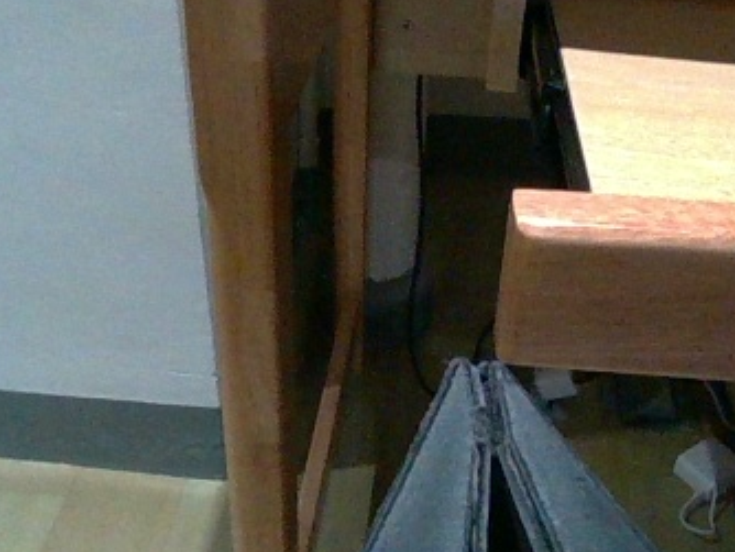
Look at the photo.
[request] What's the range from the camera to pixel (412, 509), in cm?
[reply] 7.6 centimeters.
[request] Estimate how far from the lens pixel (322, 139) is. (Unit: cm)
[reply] 100.8 centimeters.
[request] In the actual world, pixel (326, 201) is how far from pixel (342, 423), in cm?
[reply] 26.5 centimeters.
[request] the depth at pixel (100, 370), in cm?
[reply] 92.0 centimeters.
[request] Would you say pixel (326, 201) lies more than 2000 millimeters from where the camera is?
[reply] No.
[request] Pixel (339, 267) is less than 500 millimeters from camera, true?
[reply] No.
